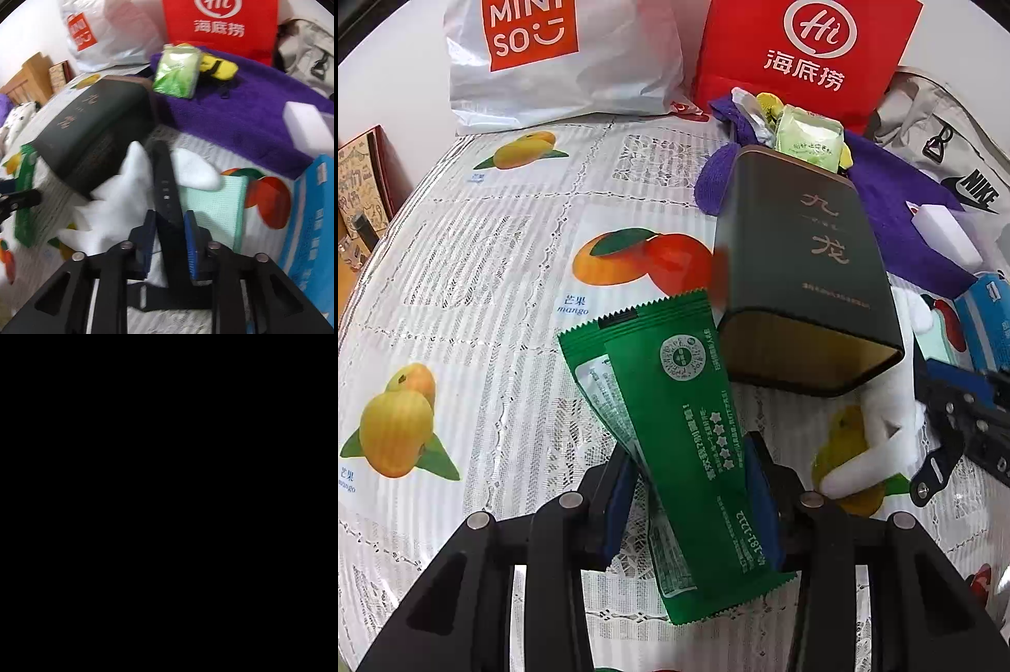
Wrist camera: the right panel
The distance between the camera and the dark tin at pixel x=804, y=274 comes out to 10.9 cm.
Along the camera's viewing axis, the green packet at pixel x=675, y=414 is 10.3 cm out.
The photo places point x=826, y=136 at a depth of 19.9 cm.
Between point x=835, y=150 and point x=870, y=192, the one closer to the camera is point x=835, y=150.
The camera is separated from point x=744, y=187 by 13.4 cm.
The distance between the camera and point x=927, y=193 comes out to 29.5 cm.
The depth at point x=829, y=457 is 13.9 cm.
Along the camera's viewing axis, point x=946, y=348 is 19.0 cm out.
